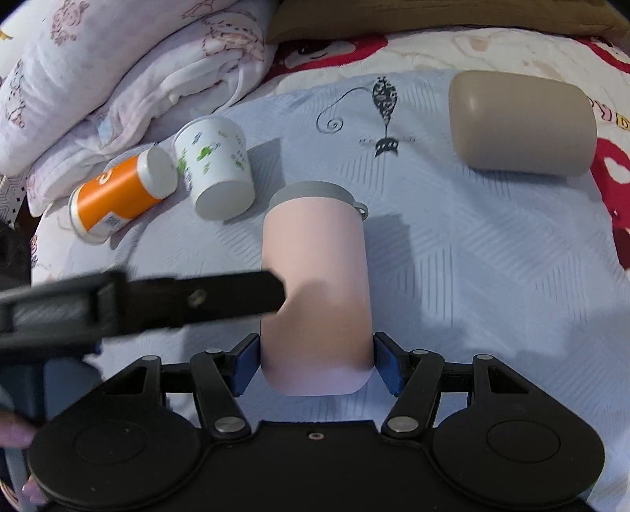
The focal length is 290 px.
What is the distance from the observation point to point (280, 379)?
120 mm

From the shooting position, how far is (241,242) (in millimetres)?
234

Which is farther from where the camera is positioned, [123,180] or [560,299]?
[123,180]

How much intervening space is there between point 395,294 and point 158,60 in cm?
39.9

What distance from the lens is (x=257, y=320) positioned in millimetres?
207

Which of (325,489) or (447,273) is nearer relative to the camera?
(325,489)

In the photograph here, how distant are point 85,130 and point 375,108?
1.582 feet

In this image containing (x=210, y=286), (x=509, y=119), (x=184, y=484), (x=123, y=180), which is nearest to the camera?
(x=184, y=484)

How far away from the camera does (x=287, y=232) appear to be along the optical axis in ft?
0.428

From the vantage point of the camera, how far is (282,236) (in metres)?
0.131

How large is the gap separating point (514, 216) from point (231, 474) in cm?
21.7

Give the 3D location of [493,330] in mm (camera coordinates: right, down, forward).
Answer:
(109, 35, 155)

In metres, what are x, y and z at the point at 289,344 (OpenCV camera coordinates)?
(-0.011, 0.029, 0.119)

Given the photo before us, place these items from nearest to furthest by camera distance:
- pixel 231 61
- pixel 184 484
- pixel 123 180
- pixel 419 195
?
pixel 184 484, pixel 419 195, pixel 123 180, pixel 231 61

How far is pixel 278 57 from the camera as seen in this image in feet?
1.240

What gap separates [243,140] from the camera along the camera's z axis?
0.250 m

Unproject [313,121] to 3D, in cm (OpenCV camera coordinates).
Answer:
(-0.3, -15.2, 26.4)

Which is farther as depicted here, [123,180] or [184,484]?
[123,180]

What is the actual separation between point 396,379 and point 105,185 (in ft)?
1.085

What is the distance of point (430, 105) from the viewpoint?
0.227 meters

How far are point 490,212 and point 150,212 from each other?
1.112ft

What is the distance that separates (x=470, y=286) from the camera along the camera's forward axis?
169mm

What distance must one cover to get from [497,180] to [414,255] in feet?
0.306
